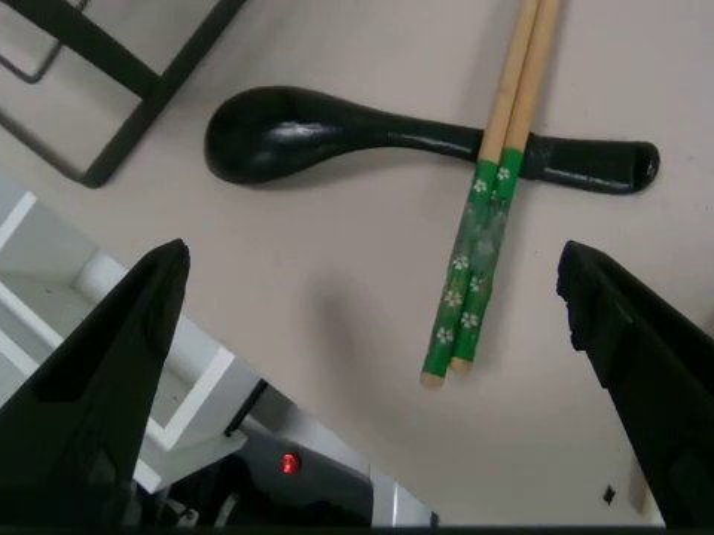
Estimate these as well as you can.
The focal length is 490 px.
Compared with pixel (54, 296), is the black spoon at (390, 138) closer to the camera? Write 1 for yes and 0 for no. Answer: 1
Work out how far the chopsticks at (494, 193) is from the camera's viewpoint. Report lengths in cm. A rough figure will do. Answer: I'd estimate 16 cm.
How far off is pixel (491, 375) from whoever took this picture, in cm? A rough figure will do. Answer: About 18 cm from the camera.
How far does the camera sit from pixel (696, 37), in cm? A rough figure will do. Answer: 19 cm from the camera.
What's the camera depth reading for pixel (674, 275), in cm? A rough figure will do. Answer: 17 cm or so.
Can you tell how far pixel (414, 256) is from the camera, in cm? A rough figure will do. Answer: It's 19 cm away.
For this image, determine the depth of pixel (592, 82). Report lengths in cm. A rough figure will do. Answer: Pixel (592, 82) sits about 19 cm away.
